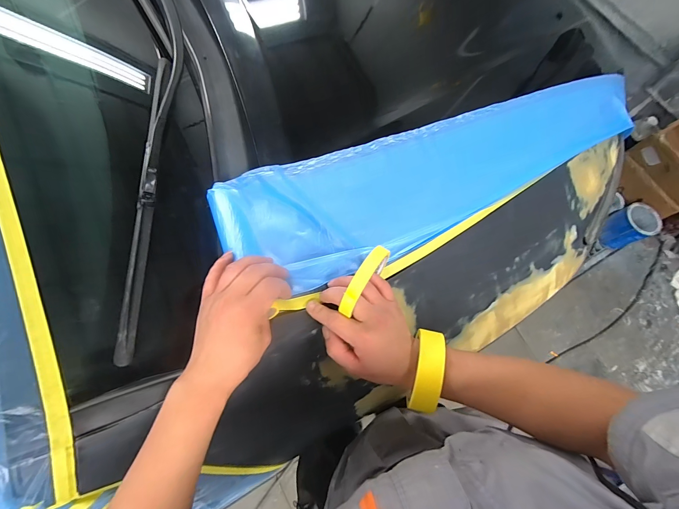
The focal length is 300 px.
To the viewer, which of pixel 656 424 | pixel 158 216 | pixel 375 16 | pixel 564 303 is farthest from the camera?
pixel 375 16

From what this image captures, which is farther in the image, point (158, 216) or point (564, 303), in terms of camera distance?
point (564, 303)

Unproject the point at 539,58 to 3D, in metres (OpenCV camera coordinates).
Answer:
(0.726, -0.713, 1.098)

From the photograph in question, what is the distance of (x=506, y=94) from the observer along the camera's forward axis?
50.36 inches

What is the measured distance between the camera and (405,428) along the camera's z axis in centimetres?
41.2

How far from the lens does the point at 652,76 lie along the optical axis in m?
1.224

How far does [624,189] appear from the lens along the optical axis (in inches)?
53.92

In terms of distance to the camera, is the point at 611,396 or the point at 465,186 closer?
the point at 611,396

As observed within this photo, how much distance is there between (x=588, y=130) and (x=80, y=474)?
958 millimetres

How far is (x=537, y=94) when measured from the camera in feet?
1.899

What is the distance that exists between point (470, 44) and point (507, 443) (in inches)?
77.99

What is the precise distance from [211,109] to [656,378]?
1923 millimetres

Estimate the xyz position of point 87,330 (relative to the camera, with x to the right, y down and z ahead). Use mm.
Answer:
(-287, 87, 343)

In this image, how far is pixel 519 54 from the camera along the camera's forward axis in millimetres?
1229

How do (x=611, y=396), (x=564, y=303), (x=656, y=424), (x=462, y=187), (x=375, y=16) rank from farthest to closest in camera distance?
1. (x=375, y=16)
2. (x=564, y=303)
3. (x=462, y=187)
4. (x=611, y=396)
5. (x=656, y=424)

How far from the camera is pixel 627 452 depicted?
260 millimetres

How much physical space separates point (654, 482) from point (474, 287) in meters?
0.294

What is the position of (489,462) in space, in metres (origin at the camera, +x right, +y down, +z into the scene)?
(0.146, 0.202, 0.294)

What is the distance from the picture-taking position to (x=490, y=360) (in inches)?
13.23

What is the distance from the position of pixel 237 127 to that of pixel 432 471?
545 mm

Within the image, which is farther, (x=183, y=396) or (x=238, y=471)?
(x=238, y=471)

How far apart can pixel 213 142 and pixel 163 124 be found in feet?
0.285

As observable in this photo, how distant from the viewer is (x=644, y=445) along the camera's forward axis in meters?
0.249
